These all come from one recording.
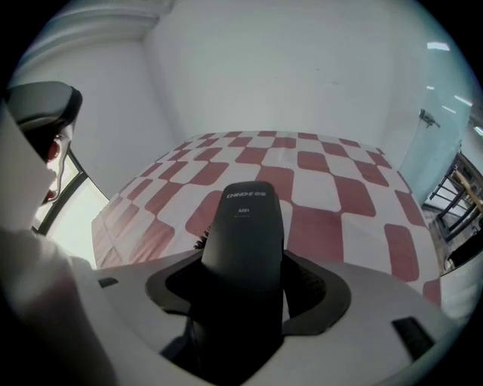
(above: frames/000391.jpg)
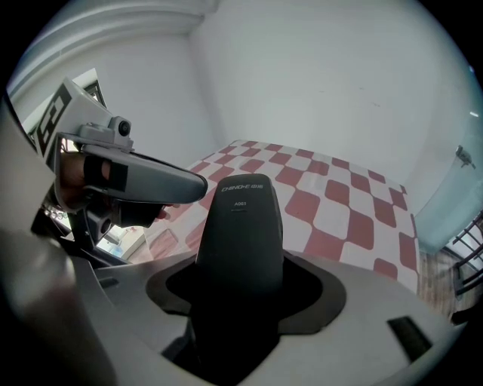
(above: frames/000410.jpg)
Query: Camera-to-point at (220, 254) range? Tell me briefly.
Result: Looks like 7.4 cm.
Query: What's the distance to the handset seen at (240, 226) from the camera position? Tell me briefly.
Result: 8.3 cm, roughly.
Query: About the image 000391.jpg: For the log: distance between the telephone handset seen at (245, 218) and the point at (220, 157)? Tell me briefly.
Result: Roughly 22.8 cm.
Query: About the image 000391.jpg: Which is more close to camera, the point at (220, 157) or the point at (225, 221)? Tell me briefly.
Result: The nearer one is the point at (225, 221).
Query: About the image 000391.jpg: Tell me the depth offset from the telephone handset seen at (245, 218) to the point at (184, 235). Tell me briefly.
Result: It's 4.3 cm farther away.
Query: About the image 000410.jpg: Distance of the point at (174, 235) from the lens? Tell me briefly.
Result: Somewhere near 23.6 cm.
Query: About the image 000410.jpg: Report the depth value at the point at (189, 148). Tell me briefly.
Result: It's 127.2 cm away.
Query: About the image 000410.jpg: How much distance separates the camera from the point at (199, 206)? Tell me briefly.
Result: 29.2 cm or so.
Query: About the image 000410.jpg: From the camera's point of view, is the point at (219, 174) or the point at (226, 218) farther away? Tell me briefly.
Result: My answer is the point at (219, 174).
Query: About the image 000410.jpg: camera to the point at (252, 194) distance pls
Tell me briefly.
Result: The camera is 9.8 cm from the point at (252, 194).
